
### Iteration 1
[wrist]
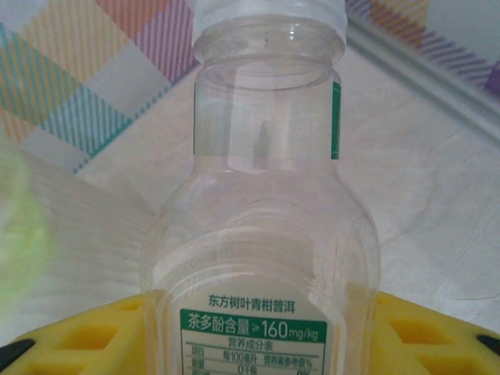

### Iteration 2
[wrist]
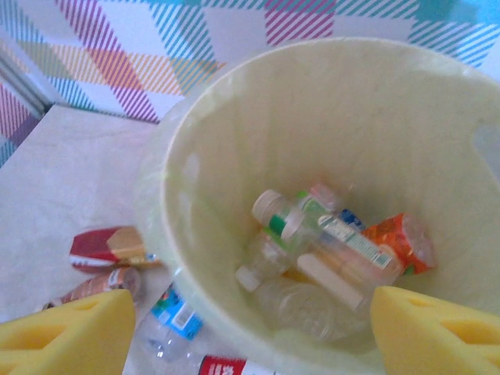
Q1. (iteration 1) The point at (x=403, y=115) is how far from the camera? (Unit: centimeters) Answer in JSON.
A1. {"answer_cm": 31.2}

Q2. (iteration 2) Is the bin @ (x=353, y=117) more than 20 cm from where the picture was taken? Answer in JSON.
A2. {"answer": true}


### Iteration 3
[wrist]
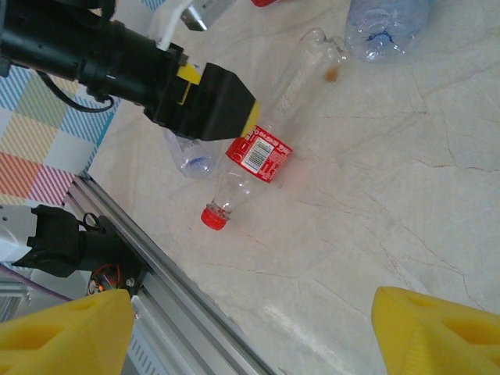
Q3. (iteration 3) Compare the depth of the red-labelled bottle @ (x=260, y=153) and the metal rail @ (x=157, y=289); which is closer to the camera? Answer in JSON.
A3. {"answer": "red-labelled bottle"}

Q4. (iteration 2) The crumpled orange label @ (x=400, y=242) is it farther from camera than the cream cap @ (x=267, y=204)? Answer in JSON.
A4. {"answer": false}

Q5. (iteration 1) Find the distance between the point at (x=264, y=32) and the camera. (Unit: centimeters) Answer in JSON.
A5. {"answer_cm": 6.5}

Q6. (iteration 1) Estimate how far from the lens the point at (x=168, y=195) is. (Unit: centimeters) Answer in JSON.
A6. {"answer_cm": 39.1}

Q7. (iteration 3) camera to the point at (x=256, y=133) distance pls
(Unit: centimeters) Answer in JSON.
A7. {"answer_cm": 31.7}

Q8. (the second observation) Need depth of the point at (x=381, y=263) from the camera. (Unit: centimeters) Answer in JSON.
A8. {"answer_cm": 29.2}

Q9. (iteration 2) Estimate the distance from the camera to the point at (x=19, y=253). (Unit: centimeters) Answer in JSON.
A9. {"answer_cm": 54.7}

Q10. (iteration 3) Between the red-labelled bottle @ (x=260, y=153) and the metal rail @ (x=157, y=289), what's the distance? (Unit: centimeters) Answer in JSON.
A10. {"answer_cm": 26.0}

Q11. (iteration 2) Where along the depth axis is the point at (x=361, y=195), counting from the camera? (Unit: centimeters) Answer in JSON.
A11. {"answer_cm": 40.9}

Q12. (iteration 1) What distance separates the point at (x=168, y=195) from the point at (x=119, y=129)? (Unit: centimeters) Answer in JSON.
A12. {"answer_cm": 16.6}

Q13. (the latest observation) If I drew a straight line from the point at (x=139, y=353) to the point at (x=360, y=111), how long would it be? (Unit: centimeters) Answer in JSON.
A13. {"answer_cm": 42.6}

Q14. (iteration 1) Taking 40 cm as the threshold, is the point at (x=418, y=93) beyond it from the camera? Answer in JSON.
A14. {"answer": false}

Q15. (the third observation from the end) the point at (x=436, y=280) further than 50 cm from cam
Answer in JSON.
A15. {"answer": false}

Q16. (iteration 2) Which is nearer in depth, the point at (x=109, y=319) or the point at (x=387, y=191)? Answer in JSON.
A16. {"answer": "point at (x=109, y=319)"}

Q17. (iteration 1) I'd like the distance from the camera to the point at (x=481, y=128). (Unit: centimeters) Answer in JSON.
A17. {"answer_cm": 28.4}

